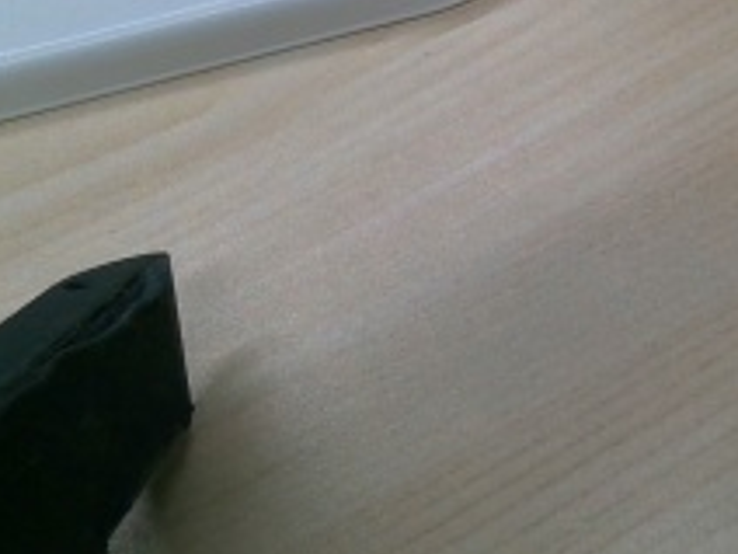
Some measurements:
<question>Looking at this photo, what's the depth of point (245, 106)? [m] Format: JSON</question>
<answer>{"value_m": 0.125}</answer>
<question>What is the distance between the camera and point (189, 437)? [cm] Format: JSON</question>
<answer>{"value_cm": 10.4}</answer>
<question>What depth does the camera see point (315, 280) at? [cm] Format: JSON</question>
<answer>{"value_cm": 11.1}</answer>
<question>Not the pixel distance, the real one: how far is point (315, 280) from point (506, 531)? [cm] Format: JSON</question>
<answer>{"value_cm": 4.3}</answer>
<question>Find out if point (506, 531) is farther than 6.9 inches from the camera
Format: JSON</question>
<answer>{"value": false}</answer>
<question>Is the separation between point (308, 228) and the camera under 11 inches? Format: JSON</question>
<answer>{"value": true}</answer>
